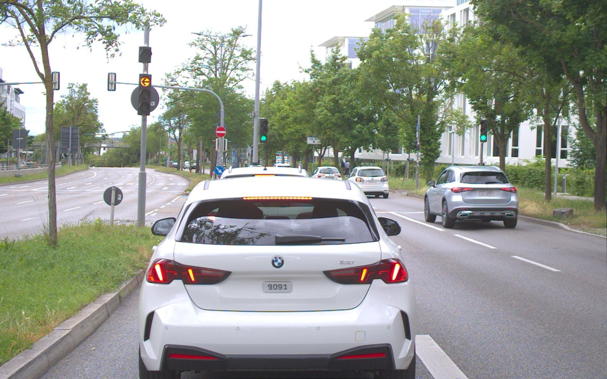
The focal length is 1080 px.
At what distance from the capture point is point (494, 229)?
91.2 ft

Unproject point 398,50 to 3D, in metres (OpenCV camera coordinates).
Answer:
(5.56, -7.68, 62.05)

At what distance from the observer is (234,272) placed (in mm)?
6443

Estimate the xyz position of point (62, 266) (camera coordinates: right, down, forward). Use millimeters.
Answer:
(-3067, 1027, 13891)

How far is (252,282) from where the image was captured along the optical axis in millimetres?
6539

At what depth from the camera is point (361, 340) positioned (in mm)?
6477

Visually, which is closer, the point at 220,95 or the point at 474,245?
the point at 474,245

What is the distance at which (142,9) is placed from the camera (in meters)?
15.7

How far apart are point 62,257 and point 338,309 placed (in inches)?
349

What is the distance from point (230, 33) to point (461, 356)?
70.9m

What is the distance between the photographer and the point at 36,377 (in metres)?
7.70

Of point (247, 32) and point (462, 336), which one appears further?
point (247, 32)

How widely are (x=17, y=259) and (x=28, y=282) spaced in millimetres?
2206

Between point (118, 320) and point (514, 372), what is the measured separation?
4.47 meters

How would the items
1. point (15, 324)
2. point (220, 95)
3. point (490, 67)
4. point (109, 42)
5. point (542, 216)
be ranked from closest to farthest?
point (15, 324) < point (109, 42) < point (542, 216) < point (490, 67) < point (220, 95)

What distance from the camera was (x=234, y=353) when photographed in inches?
253

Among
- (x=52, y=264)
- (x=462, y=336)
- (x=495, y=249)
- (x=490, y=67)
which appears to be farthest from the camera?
(x=490, y=67)

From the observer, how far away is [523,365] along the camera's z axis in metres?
8.65

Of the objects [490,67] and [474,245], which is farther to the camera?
[490,67]

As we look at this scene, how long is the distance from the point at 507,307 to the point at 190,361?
6.54 metres

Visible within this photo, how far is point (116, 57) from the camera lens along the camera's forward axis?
1513 centimetres

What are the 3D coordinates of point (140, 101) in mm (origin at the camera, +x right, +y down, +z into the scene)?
(-3362, -1753, 22630)

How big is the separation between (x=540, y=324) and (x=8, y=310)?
5185 mm
